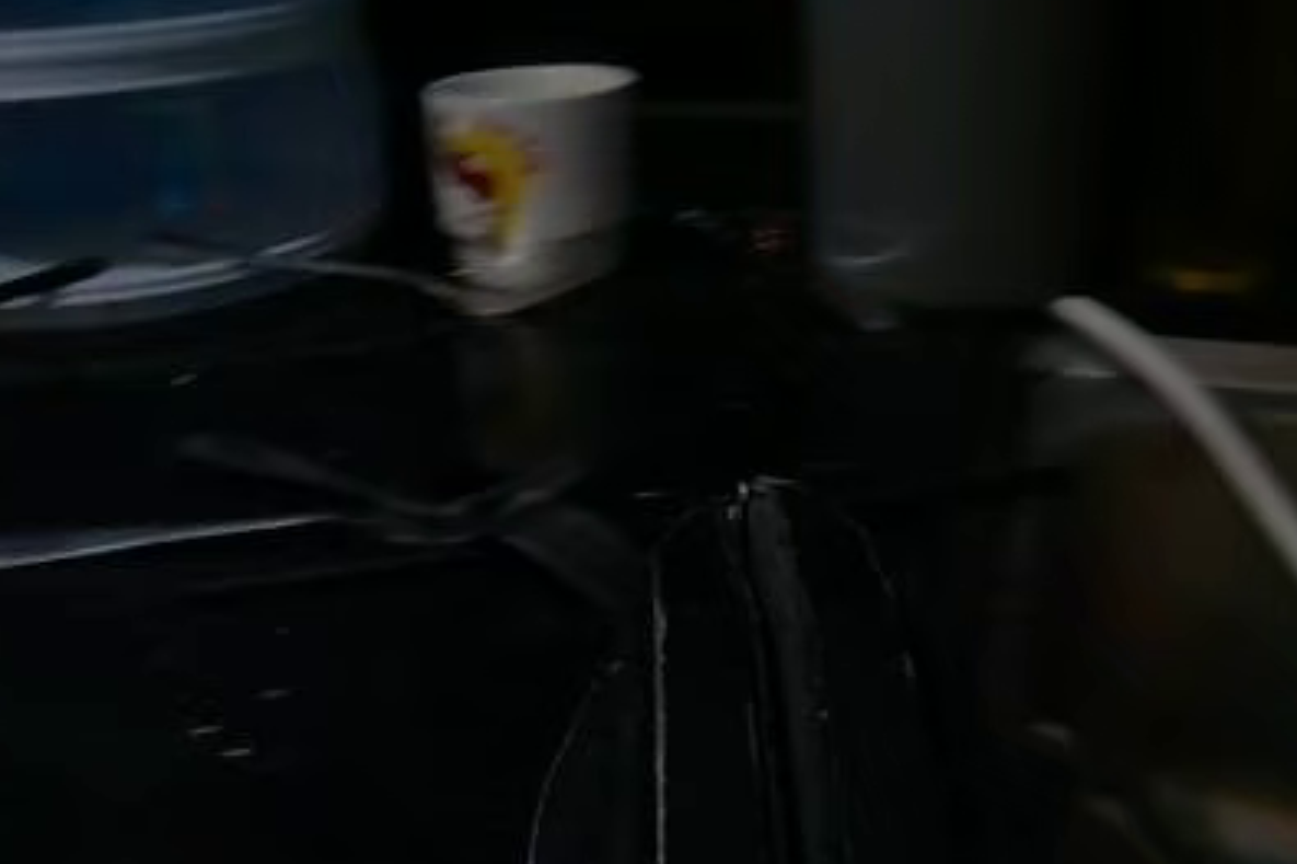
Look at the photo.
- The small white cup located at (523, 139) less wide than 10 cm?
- yes
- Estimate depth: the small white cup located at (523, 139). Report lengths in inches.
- about 20.6 in
